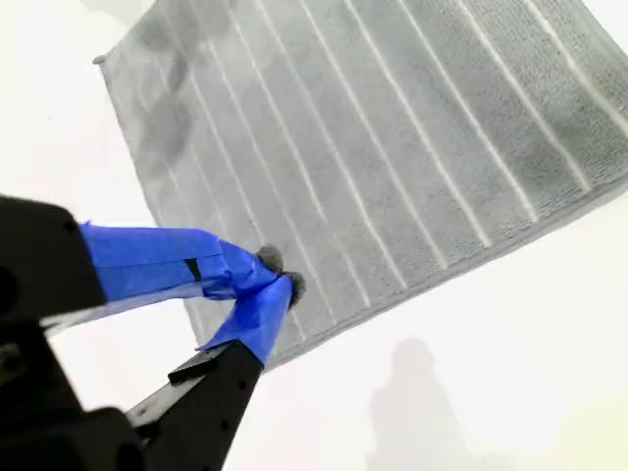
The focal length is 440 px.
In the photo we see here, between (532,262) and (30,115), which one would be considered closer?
(532,262)

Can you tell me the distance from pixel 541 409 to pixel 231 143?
0.24 m

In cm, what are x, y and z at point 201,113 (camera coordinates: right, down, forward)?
(-8.3, -8.7, 31.9)

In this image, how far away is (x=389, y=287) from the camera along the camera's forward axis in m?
0.25

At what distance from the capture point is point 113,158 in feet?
1.16

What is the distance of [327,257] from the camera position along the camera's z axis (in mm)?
268

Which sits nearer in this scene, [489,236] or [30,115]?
[489,236]

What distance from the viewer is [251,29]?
30.0 centimetres

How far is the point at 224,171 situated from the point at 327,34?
0.11 meters

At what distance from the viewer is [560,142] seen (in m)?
0.21

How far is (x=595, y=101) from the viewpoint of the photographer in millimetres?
204

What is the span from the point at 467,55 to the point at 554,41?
0.04 meters

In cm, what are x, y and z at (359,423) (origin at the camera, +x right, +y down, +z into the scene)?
(2.4, 10.8, 25.6)

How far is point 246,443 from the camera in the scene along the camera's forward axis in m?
0.29

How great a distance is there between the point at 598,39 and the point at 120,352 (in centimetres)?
35.5

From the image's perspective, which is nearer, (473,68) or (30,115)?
(473,68)

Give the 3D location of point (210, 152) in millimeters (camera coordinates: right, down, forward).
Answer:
(-75, -58, 313)

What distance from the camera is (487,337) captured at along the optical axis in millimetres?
226

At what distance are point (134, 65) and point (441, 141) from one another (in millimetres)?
254

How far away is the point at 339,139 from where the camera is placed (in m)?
0.27

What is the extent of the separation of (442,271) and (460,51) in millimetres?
116
